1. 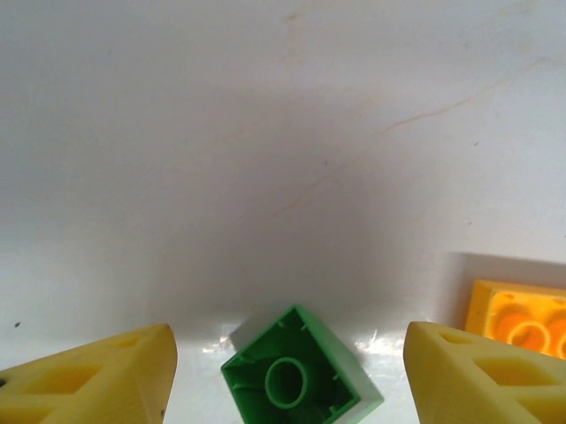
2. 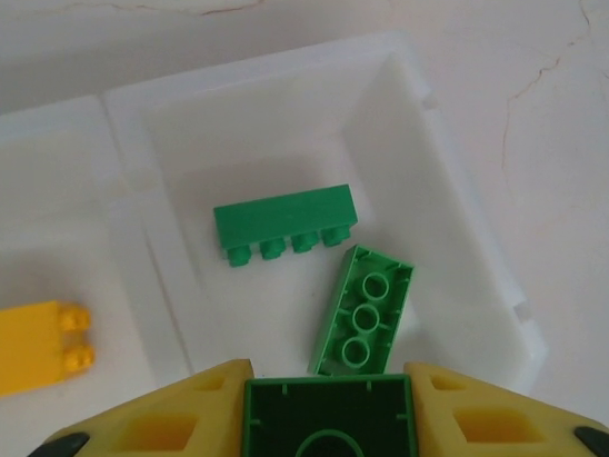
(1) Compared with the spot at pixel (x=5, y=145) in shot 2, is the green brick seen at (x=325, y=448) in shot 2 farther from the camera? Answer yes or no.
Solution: No
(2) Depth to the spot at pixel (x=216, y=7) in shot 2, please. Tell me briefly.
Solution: Depth: 25.9cm.
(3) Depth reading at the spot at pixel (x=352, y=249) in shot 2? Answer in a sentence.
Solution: I'd say 21.2cm.
